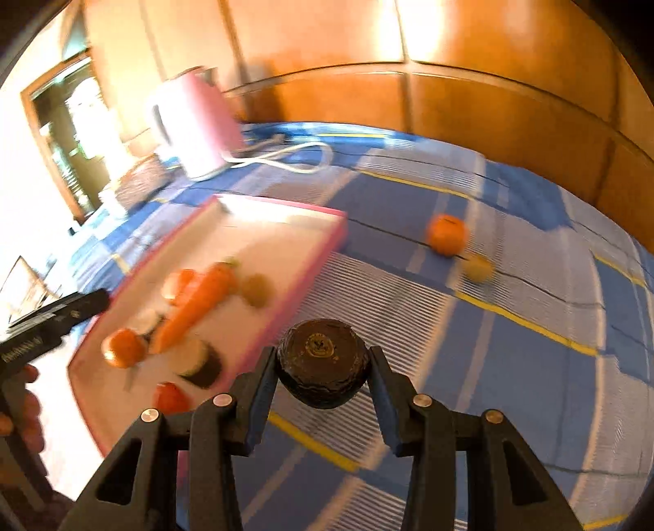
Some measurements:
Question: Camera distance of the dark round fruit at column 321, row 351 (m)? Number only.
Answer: 0.106

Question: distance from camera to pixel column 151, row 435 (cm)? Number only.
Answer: 5.3

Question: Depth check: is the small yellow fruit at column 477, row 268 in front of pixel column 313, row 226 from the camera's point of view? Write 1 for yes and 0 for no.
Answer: 1

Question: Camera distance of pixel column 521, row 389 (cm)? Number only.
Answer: 12.7

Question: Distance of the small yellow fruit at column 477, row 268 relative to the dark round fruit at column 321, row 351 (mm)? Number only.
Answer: 160

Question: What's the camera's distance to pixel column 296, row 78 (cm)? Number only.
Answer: 39.4

